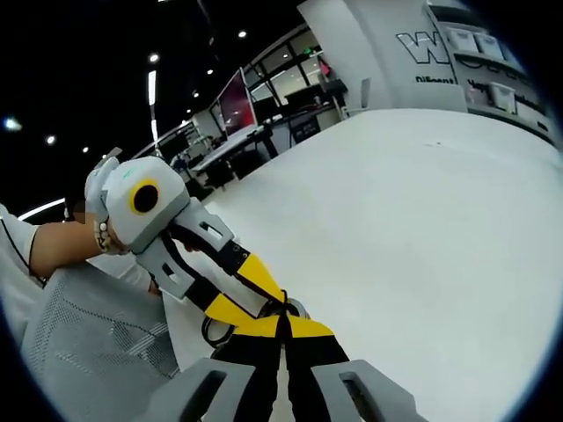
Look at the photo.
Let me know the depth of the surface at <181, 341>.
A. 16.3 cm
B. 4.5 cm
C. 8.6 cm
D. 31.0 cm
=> A.
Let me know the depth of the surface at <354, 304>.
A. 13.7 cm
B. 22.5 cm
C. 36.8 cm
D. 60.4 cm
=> A.
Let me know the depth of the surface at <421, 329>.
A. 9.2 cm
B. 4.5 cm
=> A.
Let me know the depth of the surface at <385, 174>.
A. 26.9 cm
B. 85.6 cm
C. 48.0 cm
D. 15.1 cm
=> A.
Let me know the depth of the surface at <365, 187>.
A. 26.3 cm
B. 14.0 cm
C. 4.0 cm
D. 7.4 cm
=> A.
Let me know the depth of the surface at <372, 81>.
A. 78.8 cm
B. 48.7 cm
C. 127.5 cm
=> C.
